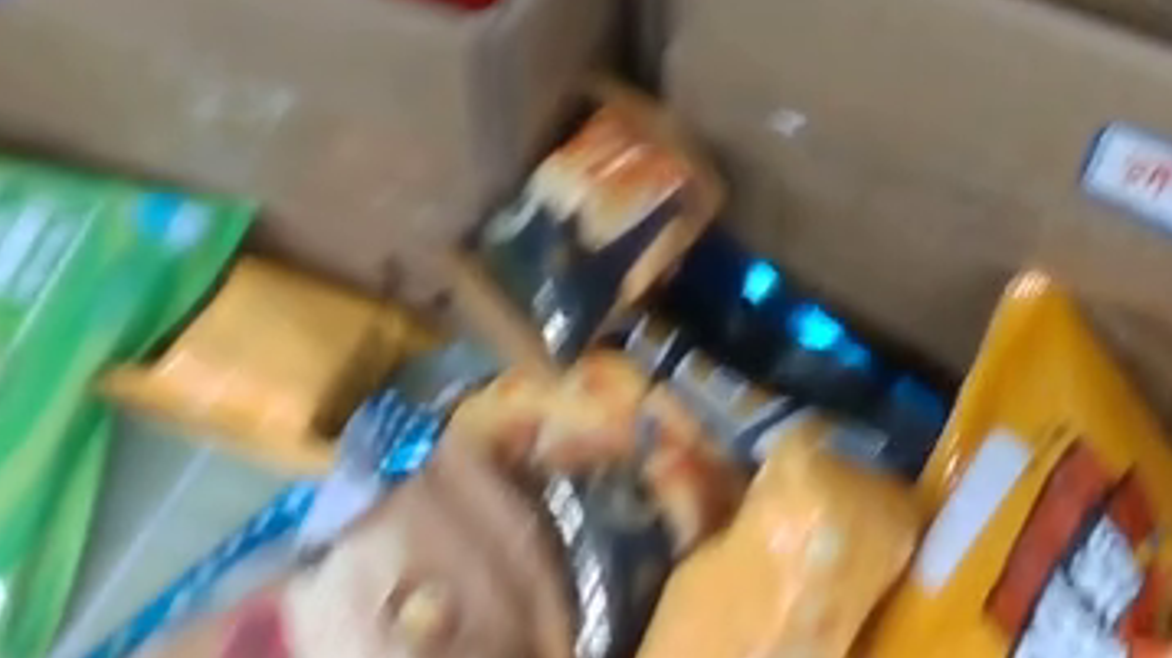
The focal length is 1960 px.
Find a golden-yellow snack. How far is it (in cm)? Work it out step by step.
Position in the image: (266, 374)
Opposite edges: (233, 446), (303, 273)
Apparent size = √((303 - 233)² + (446 - 273)²) = 187 px
True size ≈ 5.4 cm
Depth = focal length · true size / apparent size = 1960 · 5.4 / 187 = 56.6 cm
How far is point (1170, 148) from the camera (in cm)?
42.7
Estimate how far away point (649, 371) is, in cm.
50.1
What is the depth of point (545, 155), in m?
0.514
